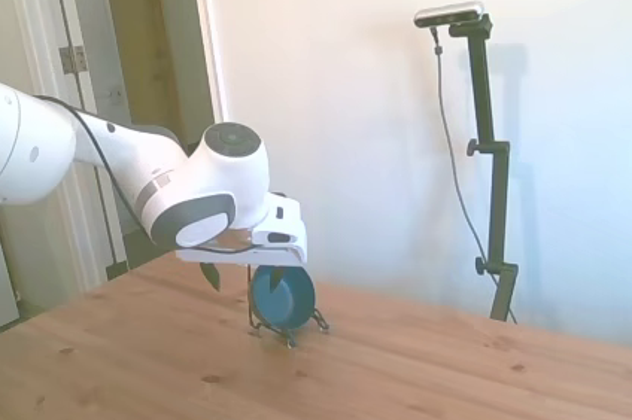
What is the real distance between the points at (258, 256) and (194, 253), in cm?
9.6
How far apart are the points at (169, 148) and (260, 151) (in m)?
0.123
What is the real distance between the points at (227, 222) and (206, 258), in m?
0.168
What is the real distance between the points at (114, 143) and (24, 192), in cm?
19.5
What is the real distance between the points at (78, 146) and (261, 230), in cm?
26.3
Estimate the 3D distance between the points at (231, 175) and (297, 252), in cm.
20.1
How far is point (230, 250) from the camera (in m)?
0.865
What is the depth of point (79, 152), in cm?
69.7
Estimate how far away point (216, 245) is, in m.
0.860
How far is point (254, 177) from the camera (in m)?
0.724
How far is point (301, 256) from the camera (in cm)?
85.5
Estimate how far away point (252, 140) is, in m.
0.716
